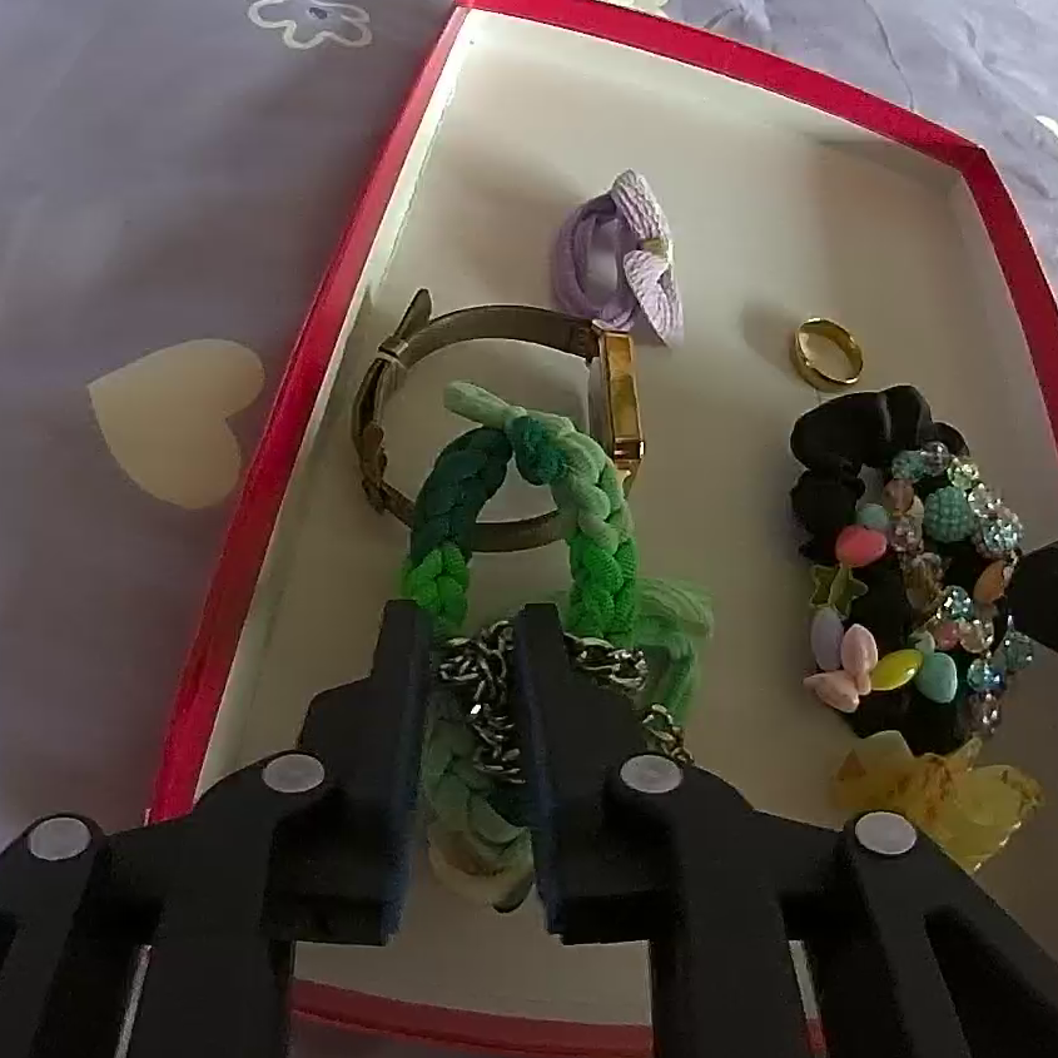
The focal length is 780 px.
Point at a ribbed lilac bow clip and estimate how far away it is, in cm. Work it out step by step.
Location: (611, 253)
Edge pixels: (552, 272), (671, 254)
Span in the image = √((671 − 552)² + (272 − 254)²) = 120 px
True span ≈ 3.2 cm
Depth = focal length × true span / span in the image = 780 × 3.2 / 120 = 20.8 cm
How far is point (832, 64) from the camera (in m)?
0.29
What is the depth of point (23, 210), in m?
0.17
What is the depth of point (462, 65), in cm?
23.9
